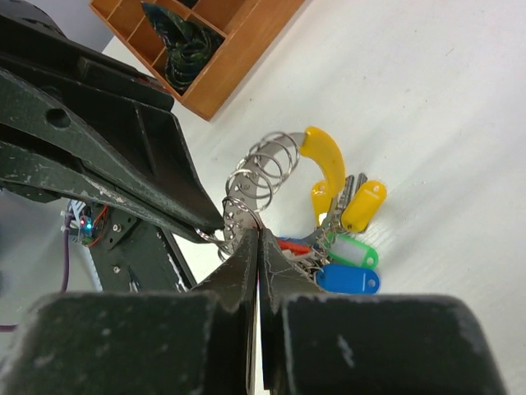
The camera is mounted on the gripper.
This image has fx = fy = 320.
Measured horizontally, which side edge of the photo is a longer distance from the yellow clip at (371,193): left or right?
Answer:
Left.
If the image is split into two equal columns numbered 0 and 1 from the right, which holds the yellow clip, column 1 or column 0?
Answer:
Column 0.
